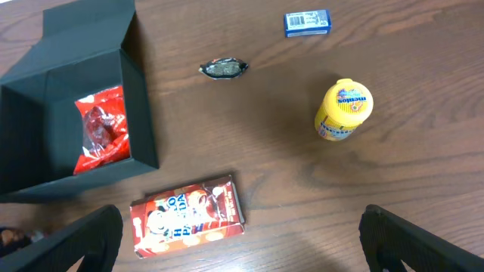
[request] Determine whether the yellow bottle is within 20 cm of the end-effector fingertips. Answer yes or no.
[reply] no
